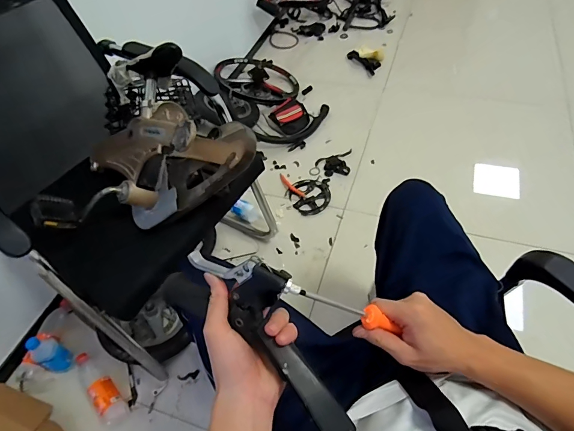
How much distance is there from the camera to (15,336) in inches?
43.29

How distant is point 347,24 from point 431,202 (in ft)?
6.16

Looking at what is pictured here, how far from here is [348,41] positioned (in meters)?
2.09

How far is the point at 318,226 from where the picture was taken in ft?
4.35

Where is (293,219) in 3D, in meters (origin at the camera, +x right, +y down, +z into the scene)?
(0.026, 0.014, 1.356)

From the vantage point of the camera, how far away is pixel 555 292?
0.46 metres

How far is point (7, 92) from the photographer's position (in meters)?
0.93

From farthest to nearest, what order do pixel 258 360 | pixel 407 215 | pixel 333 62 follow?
1. pixel 333 62
2. pixel 407 215
3. pixel 258 360

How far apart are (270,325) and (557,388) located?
0.28m

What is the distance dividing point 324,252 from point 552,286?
82.9 centimetres

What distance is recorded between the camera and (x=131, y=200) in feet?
2.49

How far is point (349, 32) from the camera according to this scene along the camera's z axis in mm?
2160

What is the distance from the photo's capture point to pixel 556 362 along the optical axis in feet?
1.64

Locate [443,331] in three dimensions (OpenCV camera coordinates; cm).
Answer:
(16.5, 12.1, 38.5)

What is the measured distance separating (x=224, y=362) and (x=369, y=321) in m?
0.15

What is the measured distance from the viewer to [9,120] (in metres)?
0.94

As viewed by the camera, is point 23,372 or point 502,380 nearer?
point 502,380

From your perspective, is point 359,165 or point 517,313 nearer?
point 517,313

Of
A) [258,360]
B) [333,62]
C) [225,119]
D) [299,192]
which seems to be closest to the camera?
[258,360]

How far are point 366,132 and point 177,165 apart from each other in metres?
1.00

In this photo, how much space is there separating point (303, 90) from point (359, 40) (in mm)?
552

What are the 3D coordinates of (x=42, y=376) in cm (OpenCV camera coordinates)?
(-69.6, 45.9, 108.8)

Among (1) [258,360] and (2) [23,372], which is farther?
(2) [23,372]
